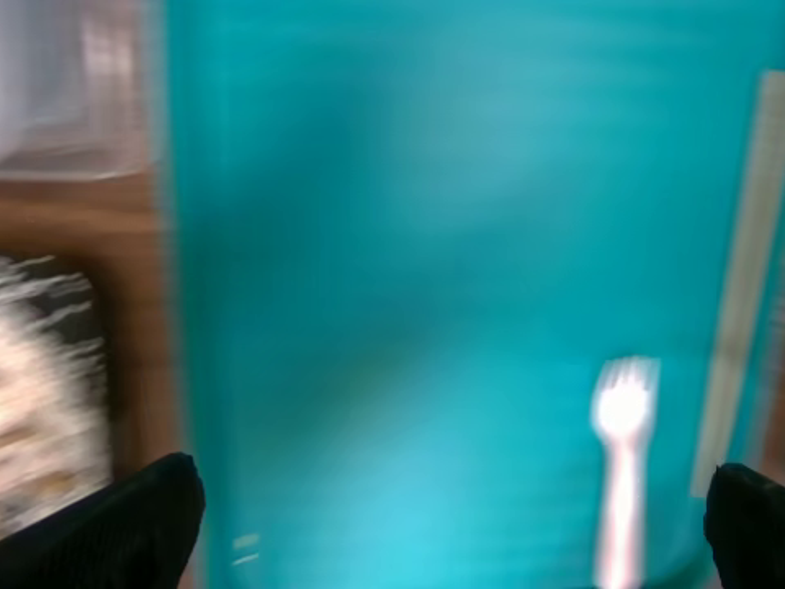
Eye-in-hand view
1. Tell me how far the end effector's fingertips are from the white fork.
21.5 cm
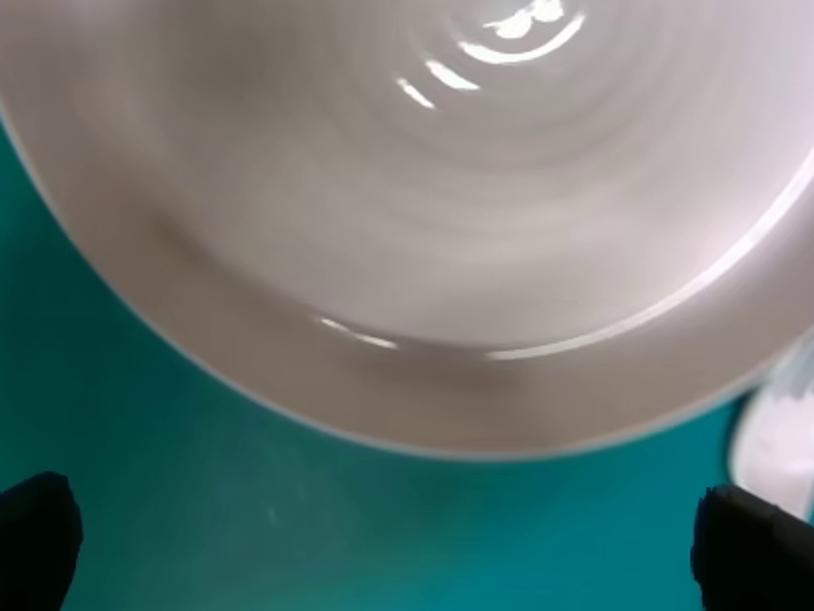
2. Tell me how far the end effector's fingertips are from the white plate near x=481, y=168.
7.3 cm
